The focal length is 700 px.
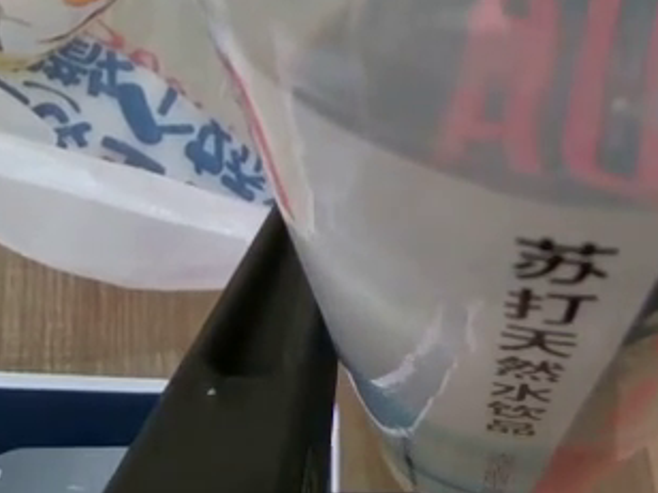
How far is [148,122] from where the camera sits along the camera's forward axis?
25.1 cm

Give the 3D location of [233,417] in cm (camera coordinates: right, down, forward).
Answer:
(-1.0, 1.9, 8.1)

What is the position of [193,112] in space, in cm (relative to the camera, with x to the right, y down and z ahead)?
(-4.8, -5.0, 26.5)

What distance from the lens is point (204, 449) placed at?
3.07 inches

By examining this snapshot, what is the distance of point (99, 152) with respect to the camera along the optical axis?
238 millimetres

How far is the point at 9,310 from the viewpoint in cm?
21.6

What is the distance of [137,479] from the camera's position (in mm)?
77

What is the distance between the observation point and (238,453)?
0.077 metres

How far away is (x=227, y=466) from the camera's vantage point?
7.6cm

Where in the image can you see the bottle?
[624, 135]

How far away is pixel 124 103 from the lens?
0.815 feet
